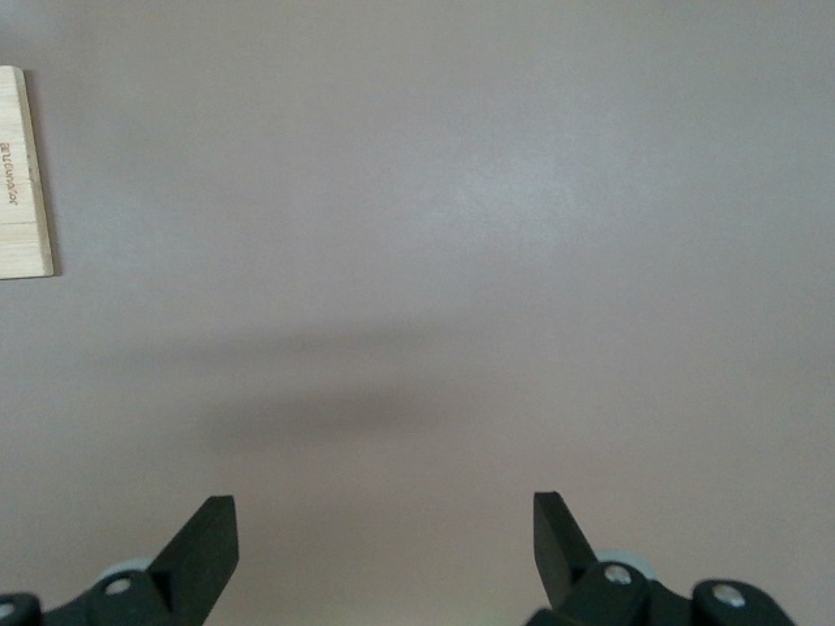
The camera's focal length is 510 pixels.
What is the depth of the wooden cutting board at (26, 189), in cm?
58.8
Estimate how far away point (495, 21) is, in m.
0.558
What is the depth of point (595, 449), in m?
0.617
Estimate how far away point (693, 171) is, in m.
0.572
